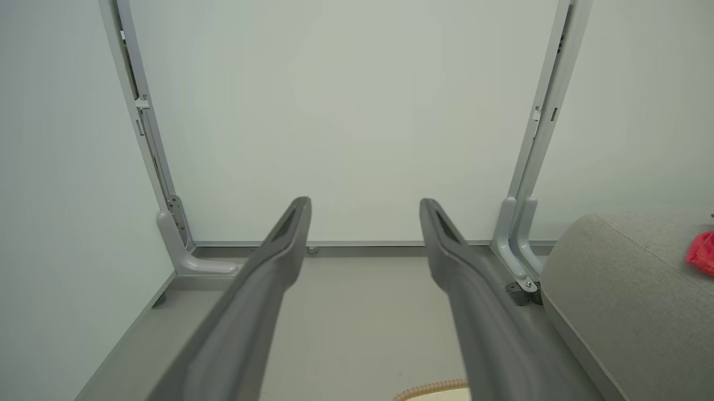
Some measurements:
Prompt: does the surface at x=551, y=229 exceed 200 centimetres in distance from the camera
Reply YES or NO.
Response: NO

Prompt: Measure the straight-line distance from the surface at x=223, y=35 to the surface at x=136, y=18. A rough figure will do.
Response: approx. 19 centimetres

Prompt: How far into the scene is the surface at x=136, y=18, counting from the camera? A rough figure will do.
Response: approx. 56 centimetres

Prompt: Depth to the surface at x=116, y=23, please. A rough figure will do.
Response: approx. 52 centimetres

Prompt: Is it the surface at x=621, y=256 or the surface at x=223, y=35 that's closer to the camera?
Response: the surface at x=621, y=256

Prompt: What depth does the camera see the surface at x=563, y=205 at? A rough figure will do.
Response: approx. 83 centimetres

